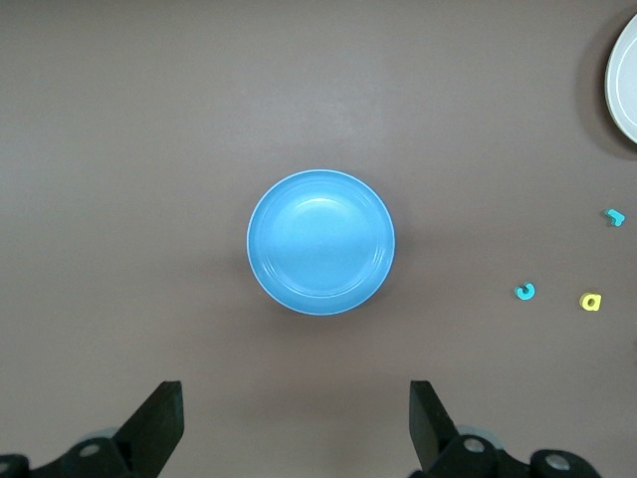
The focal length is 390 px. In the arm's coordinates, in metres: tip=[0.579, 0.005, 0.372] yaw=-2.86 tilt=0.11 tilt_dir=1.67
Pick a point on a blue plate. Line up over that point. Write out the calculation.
Blue plate: pixel (320, 242)
Spot straight below the gripper: (319, 235)
Offset right in the picture ~ 0.001 m
Offset up in the picture ~ -0.011 m
Picture right, in the arm's axes = (cos(yaw), sin(yaw)) = (cos(-2.86), sin(-2.86)) = (-0.961, -0.278)
Picture up, in the arm's axes = (-sin(yaw), cos(yaw)) = (0.278, -0.961)
Move = offset right * picture right + offset up * picture up = 0.001 * (-0.961, -0.278) + (-0.011) * (0.278, -0.961) = (-0.004, 0.010) m
Target = tip + move = (0.579, 0.005) + (-0.004, 0.010) = (0.575, 0.015) m
Distance to move = sqrt((-0.004)**2 + 0.010**2) = 0.011 m
Lined up before moving (within 0.02 m)? 0.011 < 0.02, so yes
